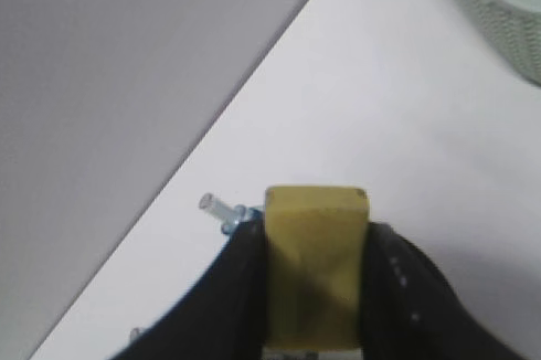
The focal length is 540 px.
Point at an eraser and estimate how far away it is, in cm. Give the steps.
Location: (313, 275)
Edges: (316, 186), (316, 351)
Size in the image = 351 - 186 = 165 px
True size ≈ 3.4 cm
Depth = focal length * true size / size in the image = 540 * 3.4 / 165 = 11.1 cm
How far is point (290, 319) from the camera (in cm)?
11.1
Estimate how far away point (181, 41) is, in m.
0.30
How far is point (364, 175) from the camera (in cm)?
28.6
